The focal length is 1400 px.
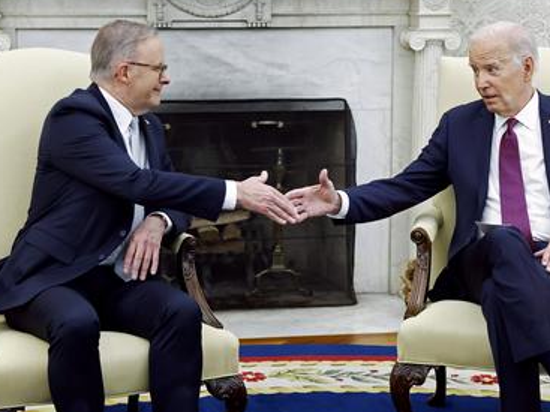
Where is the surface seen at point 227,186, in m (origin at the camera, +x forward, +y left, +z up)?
(4.02, 0.14, 0.06)

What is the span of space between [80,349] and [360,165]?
3023 mm

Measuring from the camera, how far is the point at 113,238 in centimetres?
399

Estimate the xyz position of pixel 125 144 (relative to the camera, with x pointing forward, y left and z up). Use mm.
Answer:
(4061, 433, 178)

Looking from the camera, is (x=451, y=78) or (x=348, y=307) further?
(x=348, y=307)

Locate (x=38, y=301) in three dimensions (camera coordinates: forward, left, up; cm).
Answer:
(384, 64, -26)

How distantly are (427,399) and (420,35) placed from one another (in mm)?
2030

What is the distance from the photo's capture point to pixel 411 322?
3.99 metres

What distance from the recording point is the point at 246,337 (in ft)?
18.9

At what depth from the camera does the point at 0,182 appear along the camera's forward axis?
4197mm

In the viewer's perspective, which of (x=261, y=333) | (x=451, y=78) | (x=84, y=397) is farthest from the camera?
(x=261, y=333)

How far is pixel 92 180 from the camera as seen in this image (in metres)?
3.91

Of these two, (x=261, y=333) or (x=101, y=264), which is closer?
(x=101, y=264)

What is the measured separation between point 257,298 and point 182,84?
1.02 meters

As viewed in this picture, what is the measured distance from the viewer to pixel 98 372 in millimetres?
3686

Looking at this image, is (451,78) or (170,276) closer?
(451,78)

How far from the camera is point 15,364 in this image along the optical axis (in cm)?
367

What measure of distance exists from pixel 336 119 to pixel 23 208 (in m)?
2.42

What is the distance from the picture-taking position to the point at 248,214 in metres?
6.36

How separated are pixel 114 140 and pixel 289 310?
2.38 metres

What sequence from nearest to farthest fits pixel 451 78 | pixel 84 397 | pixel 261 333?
pixel 84 397 < pixel 451 78 < pixel 261 333

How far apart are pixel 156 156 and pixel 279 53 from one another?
2235 millimetres

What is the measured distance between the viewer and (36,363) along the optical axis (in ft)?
12.1
